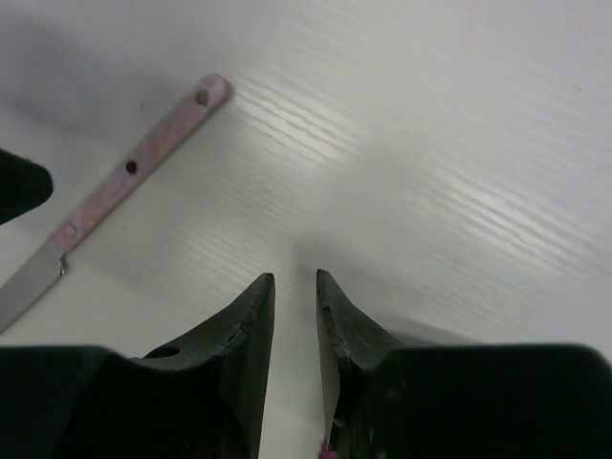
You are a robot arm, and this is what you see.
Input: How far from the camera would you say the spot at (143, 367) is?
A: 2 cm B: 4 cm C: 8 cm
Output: B
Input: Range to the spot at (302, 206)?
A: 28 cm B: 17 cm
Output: B
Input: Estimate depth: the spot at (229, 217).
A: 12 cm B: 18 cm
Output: B
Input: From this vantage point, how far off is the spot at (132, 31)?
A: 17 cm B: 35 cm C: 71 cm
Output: A
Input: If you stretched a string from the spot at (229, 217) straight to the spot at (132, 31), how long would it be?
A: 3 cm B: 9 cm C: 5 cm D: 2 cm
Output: B
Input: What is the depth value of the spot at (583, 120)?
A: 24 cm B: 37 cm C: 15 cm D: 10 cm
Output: C
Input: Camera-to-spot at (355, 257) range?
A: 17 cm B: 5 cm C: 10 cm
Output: A
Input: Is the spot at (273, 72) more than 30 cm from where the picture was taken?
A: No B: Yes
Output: A
